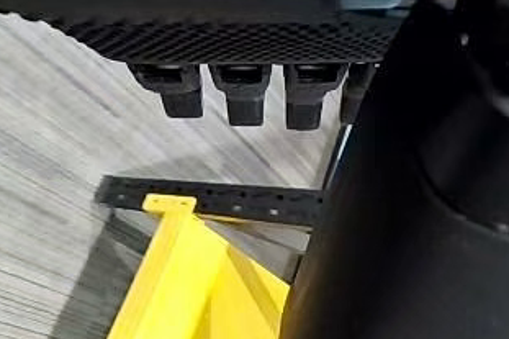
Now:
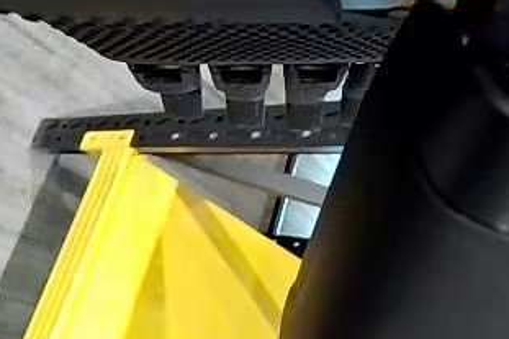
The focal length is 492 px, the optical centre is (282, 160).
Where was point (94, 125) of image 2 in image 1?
[156, 187]
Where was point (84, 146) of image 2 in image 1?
[146, 207]
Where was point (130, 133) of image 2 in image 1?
[192, 200]
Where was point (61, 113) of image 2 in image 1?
[122, 171]
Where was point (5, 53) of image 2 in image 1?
[78, 115]
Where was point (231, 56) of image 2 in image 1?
on the gripper
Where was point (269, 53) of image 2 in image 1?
on the gripper
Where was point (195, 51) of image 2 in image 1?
on the gripper
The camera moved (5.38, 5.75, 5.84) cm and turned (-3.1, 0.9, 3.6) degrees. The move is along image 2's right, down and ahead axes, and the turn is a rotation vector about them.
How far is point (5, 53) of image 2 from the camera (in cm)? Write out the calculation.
Match in image 1: (78, 115)
Lens distortion: small
With the camera's turn undone = (78, 115) rotated by (3.1, -0.9, -3.6) degrees = (64, 101)
Shift in x = 64 − 5 = 59 px
Pixels from centre = 64 − 282 = -218 px
Depth = (focal length × move right − pixels from centre × move ahead) ÷ shift = (492 × 5.38 − (-218) × 5.84) ÷ 59 = (2646.96 − (-1273.12)) ÷ 59 = 3920.08 ÷ 59 = 66.4 cm
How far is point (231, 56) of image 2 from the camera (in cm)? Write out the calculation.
Match in image 1: it moves with the camera, so can't triangulate
Estimated depth ≈ 10.7 cm
